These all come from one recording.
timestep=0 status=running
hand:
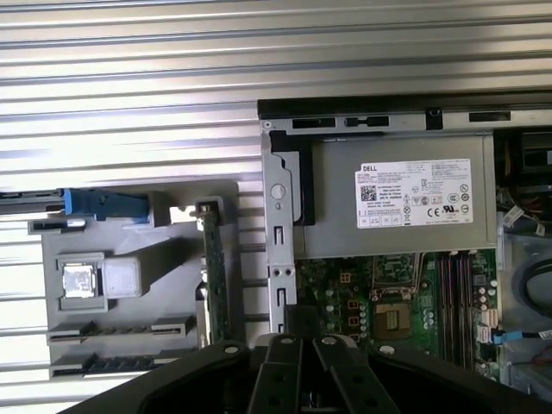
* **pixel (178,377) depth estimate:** 91 millimetres
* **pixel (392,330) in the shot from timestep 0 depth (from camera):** 367 millimetres
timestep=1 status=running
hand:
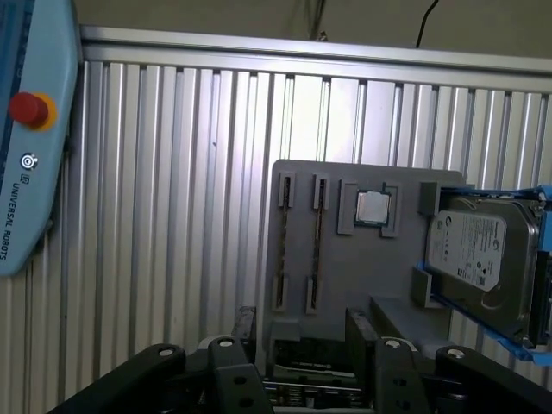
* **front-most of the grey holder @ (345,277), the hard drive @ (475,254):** the hard drive
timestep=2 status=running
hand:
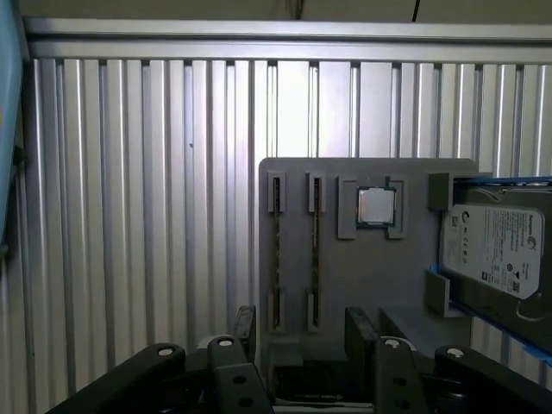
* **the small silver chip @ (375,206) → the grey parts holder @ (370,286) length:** 78 millimetres
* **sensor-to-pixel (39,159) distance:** 321 millimetres
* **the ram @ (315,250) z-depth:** 321 millimetres
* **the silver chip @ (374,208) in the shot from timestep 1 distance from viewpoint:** 355 millimetres
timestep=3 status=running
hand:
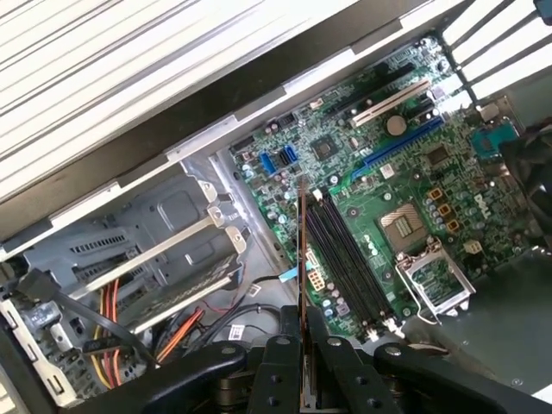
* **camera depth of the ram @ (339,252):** 348 millimetres
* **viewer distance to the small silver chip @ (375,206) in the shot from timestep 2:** 310 millimetres
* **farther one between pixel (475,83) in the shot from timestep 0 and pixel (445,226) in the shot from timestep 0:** pixel (475,83) in the shot from timestep 0
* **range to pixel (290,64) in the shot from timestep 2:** 319 millimetres
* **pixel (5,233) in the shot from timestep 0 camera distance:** 377 millimetres
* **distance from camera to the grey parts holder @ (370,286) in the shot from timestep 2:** 326 millimetres
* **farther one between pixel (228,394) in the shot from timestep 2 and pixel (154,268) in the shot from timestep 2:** pixel (154,268) in the shot from timestep 2
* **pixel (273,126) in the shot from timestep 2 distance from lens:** 323 millimetres
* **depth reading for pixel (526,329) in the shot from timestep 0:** 383 millimetres
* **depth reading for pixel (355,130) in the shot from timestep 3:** 346 millimetres
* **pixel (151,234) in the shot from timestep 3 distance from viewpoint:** 360 millimetres
